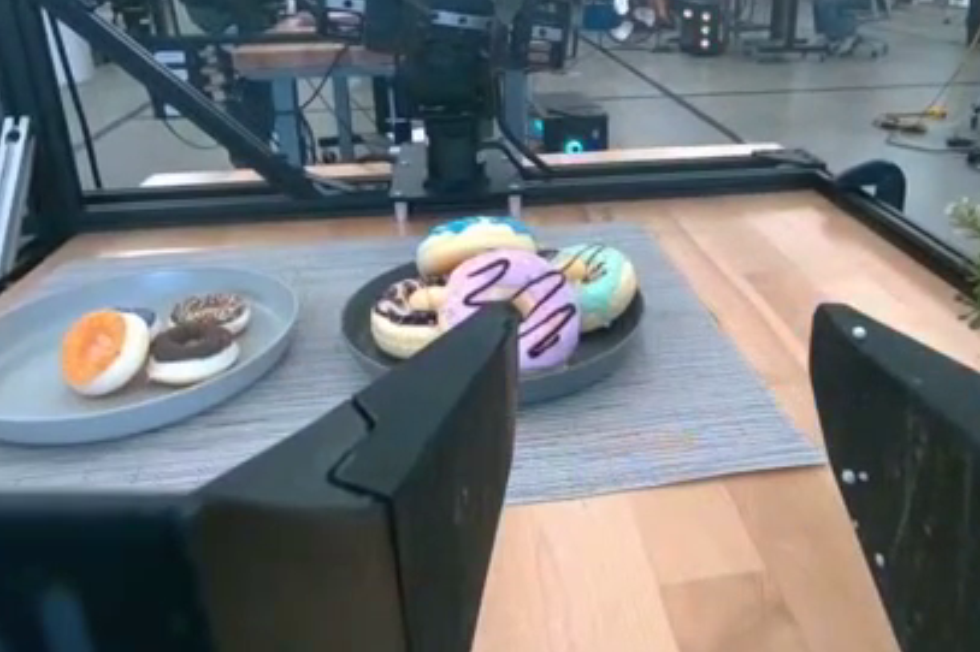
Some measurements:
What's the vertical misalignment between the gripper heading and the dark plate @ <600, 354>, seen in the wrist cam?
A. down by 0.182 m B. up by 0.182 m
A.
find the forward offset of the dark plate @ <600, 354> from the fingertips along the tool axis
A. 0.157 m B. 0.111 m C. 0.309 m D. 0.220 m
C.
